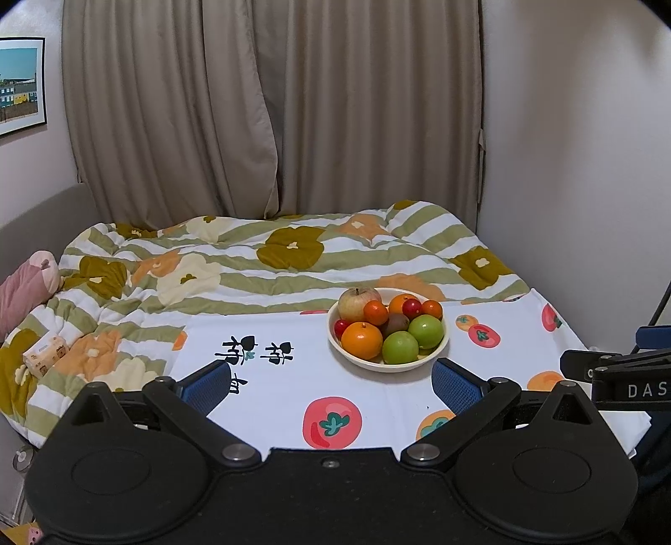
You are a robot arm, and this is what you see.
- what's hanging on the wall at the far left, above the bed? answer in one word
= picture
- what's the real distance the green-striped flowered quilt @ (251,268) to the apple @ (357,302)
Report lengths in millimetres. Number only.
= 681
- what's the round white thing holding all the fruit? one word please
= bowl
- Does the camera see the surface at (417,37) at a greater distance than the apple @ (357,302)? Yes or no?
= yes
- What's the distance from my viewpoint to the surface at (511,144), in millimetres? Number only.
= 1110
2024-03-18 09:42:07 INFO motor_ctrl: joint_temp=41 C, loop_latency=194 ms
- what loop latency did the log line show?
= the loop latency was 194 ms.
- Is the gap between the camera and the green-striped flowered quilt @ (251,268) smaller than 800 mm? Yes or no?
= no
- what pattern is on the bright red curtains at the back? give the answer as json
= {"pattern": "none, they look plain", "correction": "the curtains are grey-brown, not bright red"}
